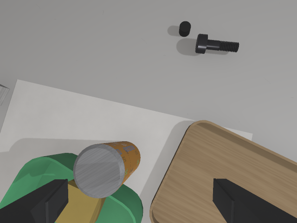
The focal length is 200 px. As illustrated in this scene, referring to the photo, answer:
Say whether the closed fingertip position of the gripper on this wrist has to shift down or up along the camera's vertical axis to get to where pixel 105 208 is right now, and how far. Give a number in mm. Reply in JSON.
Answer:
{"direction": "down", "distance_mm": 106}

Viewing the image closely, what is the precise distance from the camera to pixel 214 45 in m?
0.318

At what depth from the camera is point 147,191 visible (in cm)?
31.8

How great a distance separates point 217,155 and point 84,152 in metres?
0.209

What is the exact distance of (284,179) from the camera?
0.987 feet

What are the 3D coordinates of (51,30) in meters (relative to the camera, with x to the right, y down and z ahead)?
(-0.180, -0.149, 0.370)

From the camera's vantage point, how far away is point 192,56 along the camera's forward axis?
34.1cm

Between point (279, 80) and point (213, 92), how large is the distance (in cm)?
10.7

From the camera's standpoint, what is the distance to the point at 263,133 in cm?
31.6

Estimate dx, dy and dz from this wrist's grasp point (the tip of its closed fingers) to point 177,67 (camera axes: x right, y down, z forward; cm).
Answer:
(5.4, -12.4, 21.6)

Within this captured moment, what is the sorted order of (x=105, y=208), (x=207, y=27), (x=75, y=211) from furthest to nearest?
(x=207, y=27)
(x=105, y=208)
(x=75, y=211)

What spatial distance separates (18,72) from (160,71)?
0.849 feet

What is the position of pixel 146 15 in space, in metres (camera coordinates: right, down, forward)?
(-0.003, -0.173, 0.358)

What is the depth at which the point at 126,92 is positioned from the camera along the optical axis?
34.3 cm

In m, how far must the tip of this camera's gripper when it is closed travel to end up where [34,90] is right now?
0.317

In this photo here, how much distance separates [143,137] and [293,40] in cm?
29.6

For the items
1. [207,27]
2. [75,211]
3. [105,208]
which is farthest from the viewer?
[207,27]

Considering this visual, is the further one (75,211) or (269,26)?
(269,26)

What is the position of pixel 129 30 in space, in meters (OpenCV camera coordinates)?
(-0.034, -0.145, 0.357)

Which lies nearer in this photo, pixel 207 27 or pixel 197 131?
pixel 197 131

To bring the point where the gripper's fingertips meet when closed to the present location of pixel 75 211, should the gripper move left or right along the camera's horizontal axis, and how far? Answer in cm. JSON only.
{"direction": "left", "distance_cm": 9.4}

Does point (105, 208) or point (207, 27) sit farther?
point (207, 27)

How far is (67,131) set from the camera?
1.121 feet

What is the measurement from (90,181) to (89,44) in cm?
25.7

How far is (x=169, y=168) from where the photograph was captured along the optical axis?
0.300 m

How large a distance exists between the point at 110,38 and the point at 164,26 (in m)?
0.098

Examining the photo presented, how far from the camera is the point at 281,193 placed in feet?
0.980
